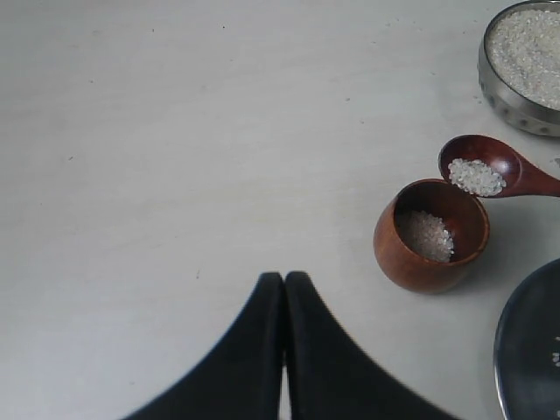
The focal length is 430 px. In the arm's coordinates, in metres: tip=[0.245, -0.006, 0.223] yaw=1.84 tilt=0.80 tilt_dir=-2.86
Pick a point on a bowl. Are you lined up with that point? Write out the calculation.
Bowl: at (416, 273)
Spot straight below the gripper: (283, 362)
Gap right in the picture ≈ 0.095 m
Gap up in the picture ≈ 0.055 m
Picture right, in the arm's axes = (cos(yaw), sin(yaw)) = (cos(1.84), sin(1.84)) = (-0.266, 0.964)
Picture up, in the arm's axes = (-sin(yaw), cos(yaw)) = (-0.964, -0.266)
Move = gap right · picture right + gap up · picture up = 0.095 · (-0.266, 0.964) + 0.055 · (-0.964, -0.266) = (-0.078, 0.077) m
Goal = tip + move = (0.245, -0.006) + (-0.078, 0.077) = (0.167, 0.071) m
Distance to move = √((-0.078)² + 0.077²) = 0.110 m
Lined up (within 0.02 m)? 0.110 ≥ 0.02, so no
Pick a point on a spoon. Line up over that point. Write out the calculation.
Spoon: at (526, 179)
Spot straight below the gripper: (283, 362)
Gap right in the picture ≈ 0.171 m
Gap up in the picture ≈ 0.115 m
Picture right, in the arm's axes = (cos(yaw), sin(yaw)) = (cos(1.84), sin(1.84)) = (-0.266, 0.964)
Picture up, in the arm's axes = (-sin(yaw), cos(yaw)) = (-0.964, -0.266)
Move = gap right · picture right + gap up · picture up = 0.171 · (-0.266, 0.964) + 0.115 · (-0.964, -0.266) = (-0.156, 0.134) m
Goal = tip + move = (0.245, -0.006) + (-0.156, 0.134) = (0.089, 0.128) m
Distance to move = √((-0.156)² + 0.134²) = 0.206 m
Lined up already (within 0.02 m)? 0.206 ≥ 0.02, so no
